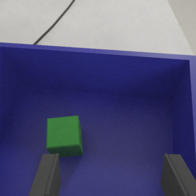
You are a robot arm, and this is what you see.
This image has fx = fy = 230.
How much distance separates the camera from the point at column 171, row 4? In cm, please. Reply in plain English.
Looks like 134.4cm.
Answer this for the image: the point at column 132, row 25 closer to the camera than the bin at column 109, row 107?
No.
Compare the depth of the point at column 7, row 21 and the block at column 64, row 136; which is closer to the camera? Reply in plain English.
The block at column 64, row 136 is nearer the lens.
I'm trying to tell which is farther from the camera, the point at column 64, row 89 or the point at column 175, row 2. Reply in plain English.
Farther: the point at column 175, row 2
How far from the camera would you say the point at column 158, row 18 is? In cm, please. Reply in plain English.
It's 33.0cm away.
